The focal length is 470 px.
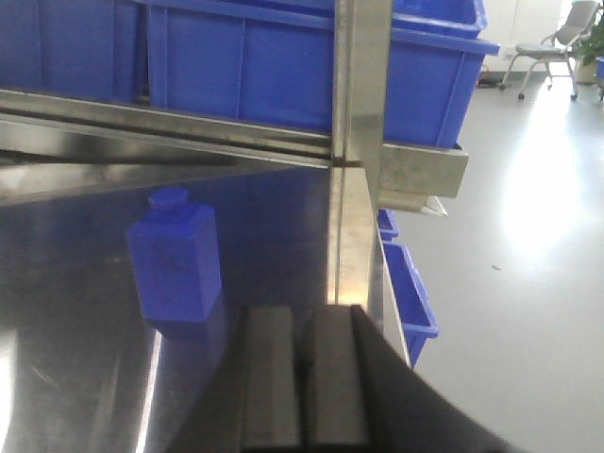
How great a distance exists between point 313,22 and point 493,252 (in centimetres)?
144.0

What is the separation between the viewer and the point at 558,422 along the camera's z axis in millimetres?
1106

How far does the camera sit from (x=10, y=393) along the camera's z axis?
0.881 ft

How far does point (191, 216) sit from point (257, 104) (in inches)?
14.63

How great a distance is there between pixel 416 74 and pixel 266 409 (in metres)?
0.60

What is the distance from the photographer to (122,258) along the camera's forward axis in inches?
15.72

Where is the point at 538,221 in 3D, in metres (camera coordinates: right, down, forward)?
(0.995, 0.043, 1.990)

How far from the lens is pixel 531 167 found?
2523 mm

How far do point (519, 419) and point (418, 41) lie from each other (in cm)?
95.0

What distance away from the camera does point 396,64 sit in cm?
61.0

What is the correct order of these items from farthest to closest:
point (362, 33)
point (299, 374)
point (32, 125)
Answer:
point (32, 125), point (362, 33), point (299, 374)

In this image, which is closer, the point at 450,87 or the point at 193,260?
the point at 193,260

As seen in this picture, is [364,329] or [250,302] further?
[250,302]

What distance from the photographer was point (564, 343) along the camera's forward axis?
1337 millimetres

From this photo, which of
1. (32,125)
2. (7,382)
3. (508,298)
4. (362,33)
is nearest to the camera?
(7,382)

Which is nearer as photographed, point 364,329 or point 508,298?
point 364,329

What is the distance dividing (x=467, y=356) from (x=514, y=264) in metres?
0.55

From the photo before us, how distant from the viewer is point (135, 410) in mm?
259

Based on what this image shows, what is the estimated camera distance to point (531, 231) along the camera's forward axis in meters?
1.91

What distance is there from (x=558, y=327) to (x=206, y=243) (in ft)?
4.61

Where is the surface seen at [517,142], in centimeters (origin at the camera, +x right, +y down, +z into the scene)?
(131.7, -41.9, 288.8)

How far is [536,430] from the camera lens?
3.563 feet

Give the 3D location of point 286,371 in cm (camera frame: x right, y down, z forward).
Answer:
(-0.3, 3.1, 8.9)
